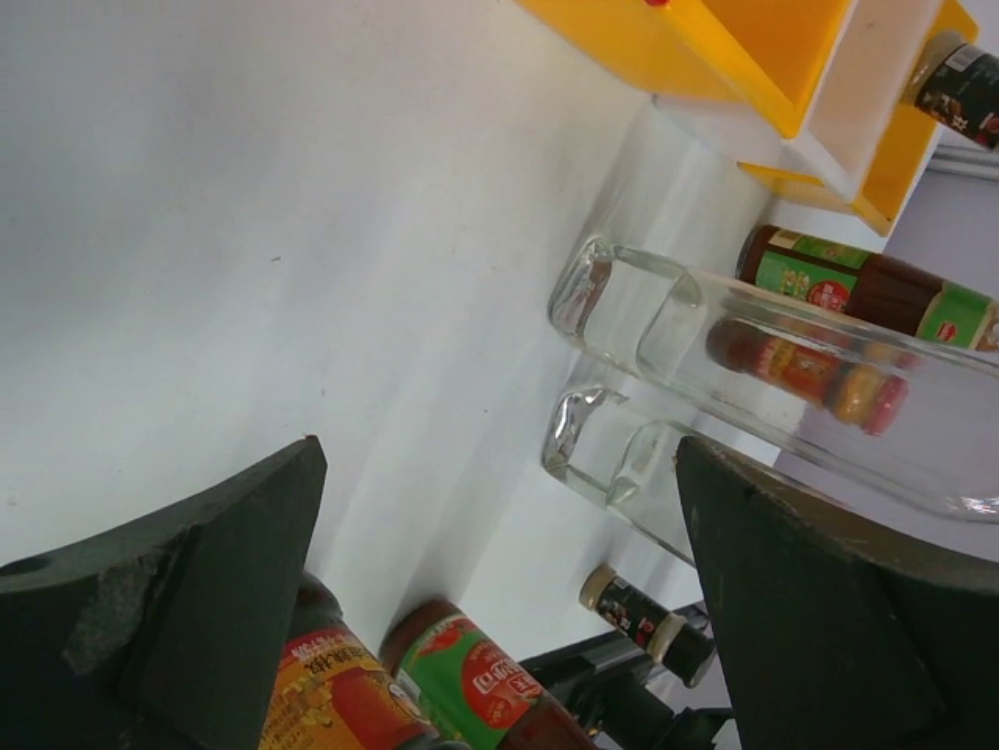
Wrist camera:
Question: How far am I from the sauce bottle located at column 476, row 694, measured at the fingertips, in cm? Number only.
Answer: 19.5

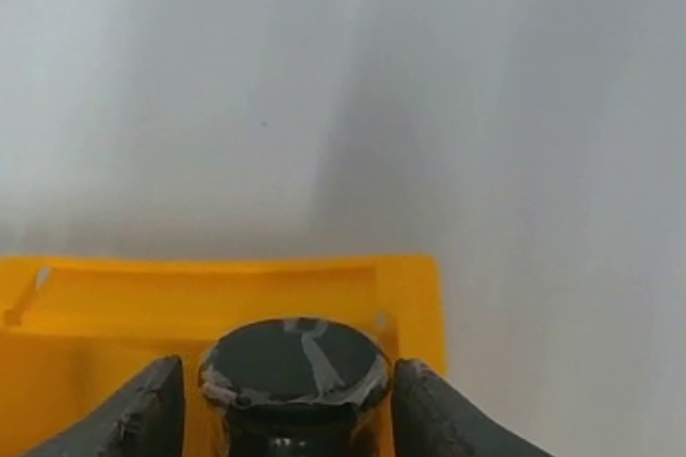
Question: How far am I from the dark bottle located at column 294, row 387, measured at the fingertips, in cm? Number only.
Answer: 2.3

